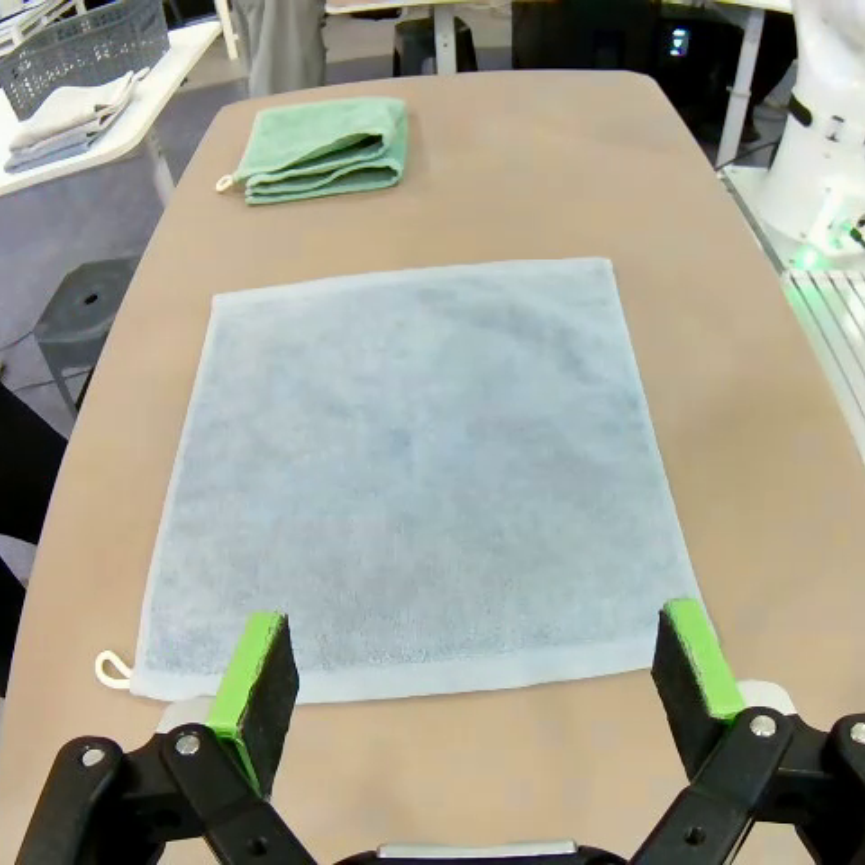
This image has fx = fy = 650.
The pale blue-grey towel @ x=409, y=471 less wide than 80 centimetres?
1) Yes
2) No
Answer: 1
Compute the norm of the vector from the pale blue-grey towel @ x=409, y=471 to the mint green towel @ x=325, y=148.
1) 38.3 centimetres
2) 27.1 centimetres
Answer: 1
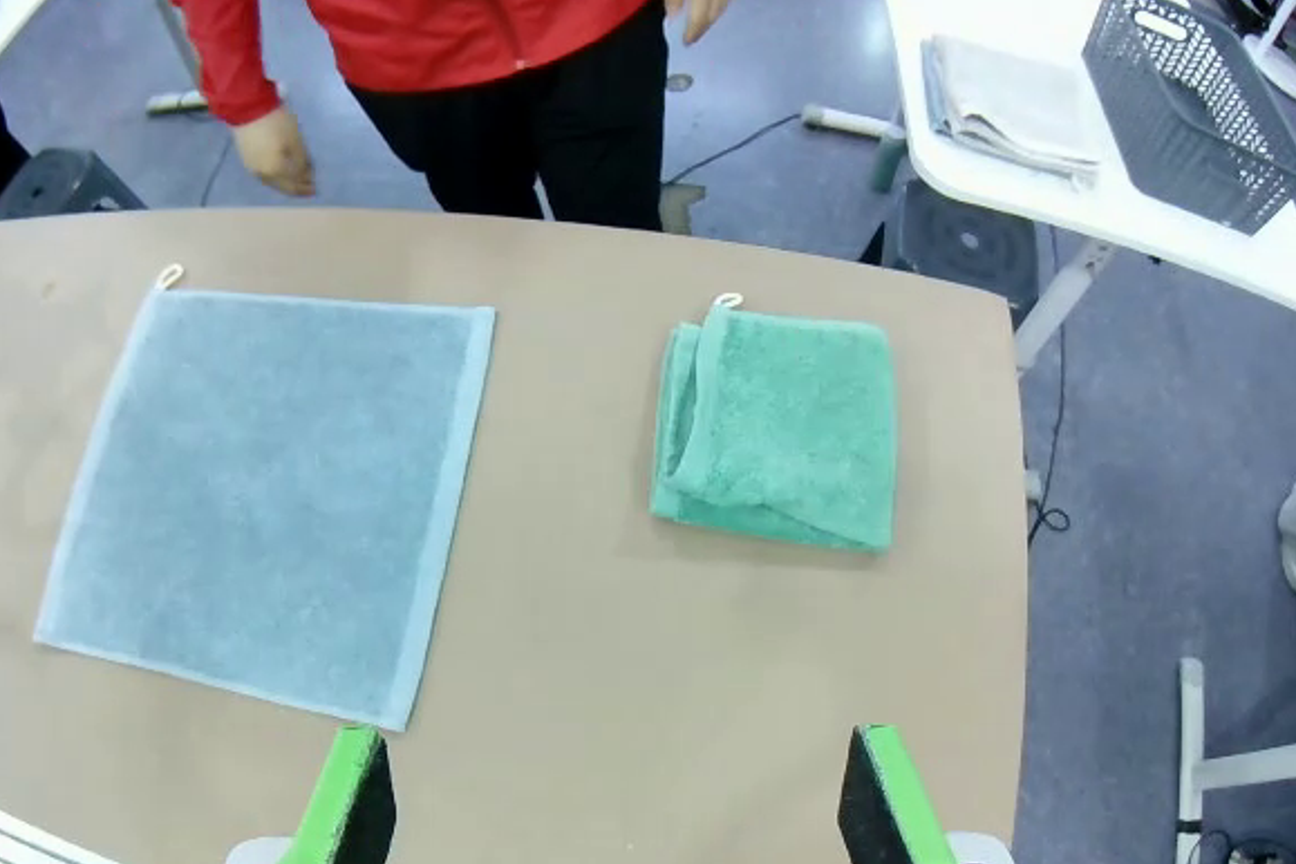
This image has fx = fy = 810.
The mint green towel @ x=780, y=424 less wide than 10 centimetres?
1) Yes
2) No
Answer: 2
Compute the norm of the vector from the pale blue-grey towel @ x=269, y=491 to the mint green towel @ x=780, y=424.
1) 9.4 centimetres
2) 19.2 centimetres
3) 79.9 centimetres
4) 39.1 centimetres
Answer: 4
